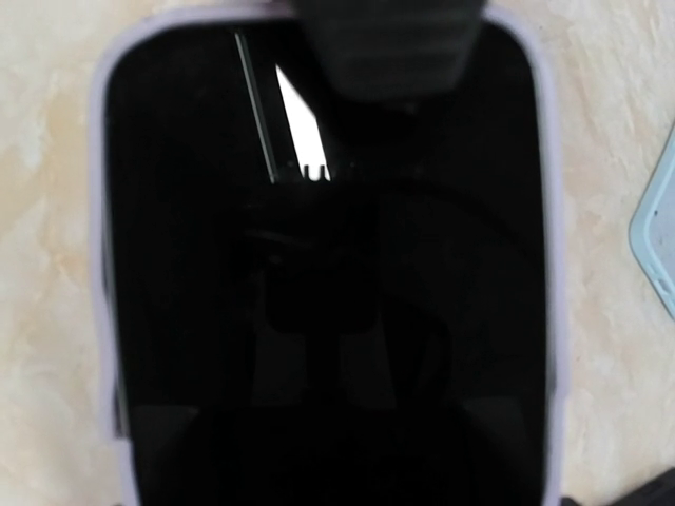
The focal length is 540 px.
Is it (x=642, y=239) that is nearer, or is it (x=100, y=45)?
(x=100, y=45)

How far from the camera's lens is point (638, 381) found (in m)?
0.26

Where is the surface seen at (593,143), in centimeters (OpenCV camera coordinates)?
(13.6, -5.7, 26.1)

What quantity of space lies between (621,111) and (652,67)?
0.06 meters

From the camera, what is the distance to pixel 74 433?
0.14 m

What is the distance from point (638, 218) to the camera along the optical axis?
268 mm

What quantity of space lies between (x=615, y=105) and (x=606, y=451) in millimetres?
187

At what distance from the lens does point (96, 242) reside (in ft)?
0.48

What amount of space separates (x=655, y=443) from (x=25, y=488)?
0.976ft

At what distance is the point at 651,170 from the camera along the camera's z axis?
0.946 ft

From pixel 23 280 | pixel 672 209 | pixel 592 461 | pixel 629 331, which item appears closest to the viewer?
pixel 23 280

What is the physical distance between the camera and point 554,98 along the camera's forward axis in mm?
251

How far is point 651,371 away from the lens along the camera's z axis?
0.870ft

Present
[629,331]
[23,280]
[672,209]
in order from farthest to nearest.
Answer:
[672,209], [629,331], [23,280]

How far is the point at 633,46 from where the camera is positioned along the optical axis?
30.0cm

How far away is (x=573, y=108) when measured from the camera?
258 millimetres

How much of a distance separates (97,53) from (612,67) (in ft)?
0.90

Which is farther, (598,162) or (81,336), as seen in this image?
(598,162)

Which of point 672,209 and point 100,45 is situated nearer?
point 100,45

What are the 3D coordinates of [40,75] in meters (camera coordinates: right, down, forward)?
(-0.086, -0.052, 0.143)

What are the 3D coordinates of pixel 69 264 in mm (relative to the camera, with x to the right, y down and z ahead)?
(-74, 3, 142)

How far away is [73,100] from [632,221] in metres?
0.27

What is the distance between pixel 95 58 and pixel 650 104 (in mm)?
310
